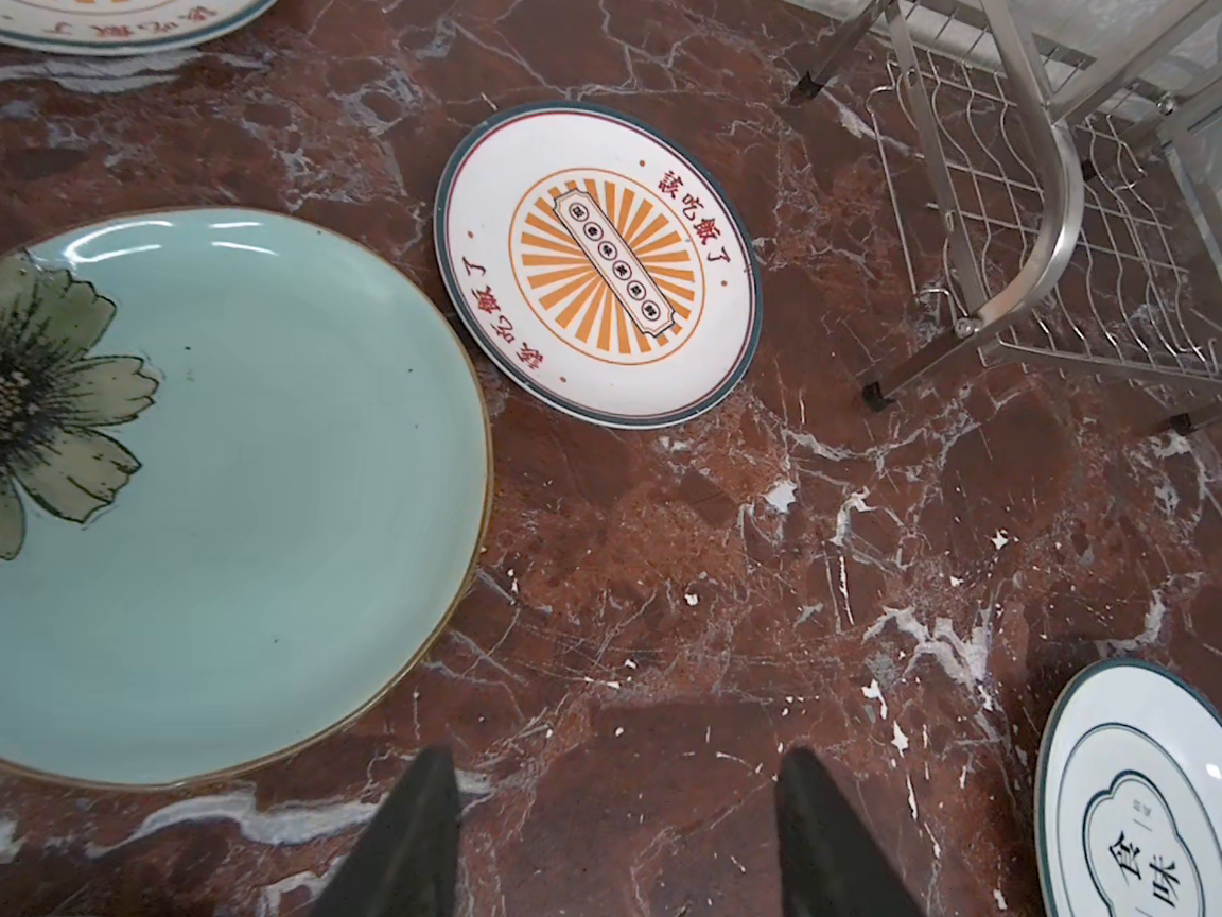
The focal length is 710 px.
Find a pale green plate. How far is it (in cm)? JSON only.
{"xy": [164, 503], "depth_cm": 25.7}
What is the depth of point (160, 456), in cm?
26.2
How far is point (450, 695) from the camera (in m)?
0.28
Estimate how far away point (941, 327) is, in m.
0.49
